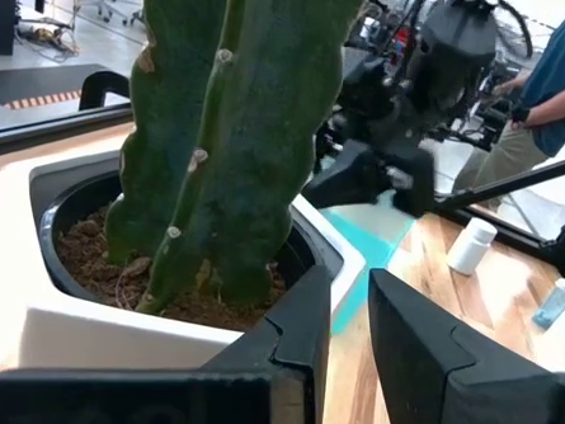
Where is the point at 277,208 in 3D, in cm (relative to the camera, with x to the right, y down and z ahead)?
(-0.2, -0.1, 16.0)

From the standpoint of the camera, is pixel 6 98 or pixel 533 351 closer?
pixel 533 351

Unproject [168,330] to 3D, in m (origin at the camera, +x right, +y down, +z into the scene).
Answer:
(-0.034, 0.035, 0.124)

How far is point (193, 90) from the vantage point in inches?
5.61

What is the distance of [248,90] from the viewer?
132 millimetres

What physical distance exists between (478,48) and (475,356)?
13.39 inches

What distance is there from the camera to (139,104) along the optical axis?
5.73 inches

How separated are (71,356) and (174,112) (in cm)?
8.4

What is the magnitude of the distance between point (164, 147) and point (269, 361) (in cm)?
10.8

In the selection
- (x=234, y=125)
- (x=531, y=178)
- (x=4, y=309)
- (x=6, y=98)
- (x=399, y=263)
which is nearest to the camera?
(x=234, y=125)

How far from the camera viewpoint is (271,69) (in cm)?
13.2

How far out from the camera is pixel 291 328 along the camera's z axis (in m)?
0.07

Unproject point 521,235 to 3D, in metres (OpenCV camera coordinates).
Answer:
(0.444, 0.043, 0.727)

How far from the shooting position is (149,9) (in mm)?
134

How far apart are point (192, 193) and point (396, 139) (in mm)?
266

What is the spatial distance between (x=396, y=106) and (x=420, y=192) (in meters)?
0.09

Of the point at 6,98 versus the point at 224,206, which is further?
the point at 6,98

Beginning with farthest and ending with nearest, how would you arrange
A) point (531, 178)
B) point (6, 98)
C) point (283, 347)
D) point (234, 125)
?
point (6, 98), point (531, 178), point (234, 125), point (283, 347)

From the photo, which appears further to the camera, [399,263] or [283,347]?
[399,263]

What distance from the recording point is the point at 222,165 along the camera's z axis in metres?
0.14

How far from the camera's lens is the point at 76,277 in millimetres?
157

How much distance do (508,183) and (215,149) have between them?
0.70 meters

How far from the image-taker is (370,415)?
295 mm
